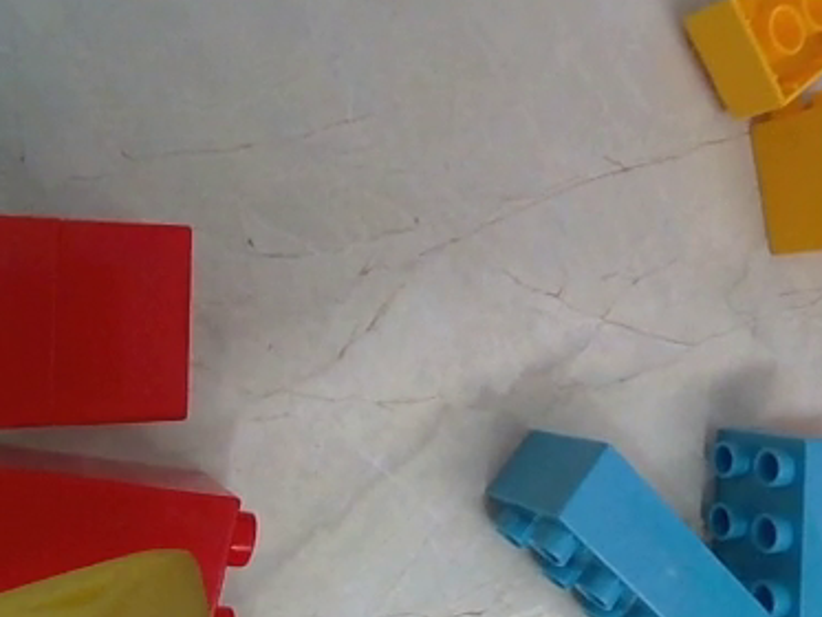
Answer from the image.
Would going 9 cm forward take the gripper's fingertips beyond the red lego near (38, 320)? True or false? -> True
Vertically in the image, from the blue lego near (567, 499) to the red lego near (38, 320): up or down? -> Up
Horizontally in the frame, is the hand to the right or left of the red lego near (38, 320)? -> Right
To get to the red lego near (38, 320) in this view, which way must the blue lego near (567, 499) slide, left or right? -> Left
